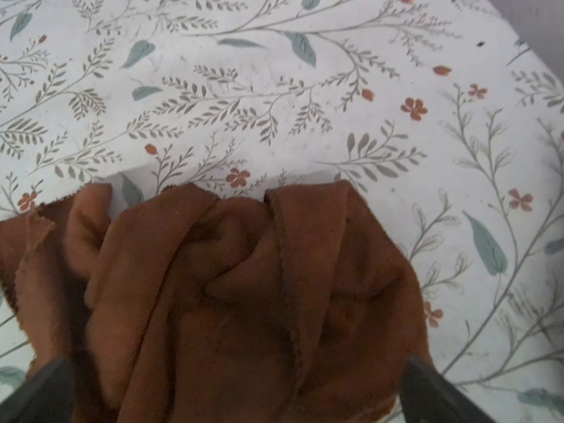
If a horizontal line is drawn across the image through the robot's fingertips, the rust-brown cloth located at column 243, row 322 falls above it.
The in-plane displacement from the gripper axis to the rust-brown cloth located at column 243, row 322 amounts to 2 mm right and 33 mm down.
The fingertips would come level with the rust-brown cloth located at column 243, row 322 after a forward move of 50 mm.
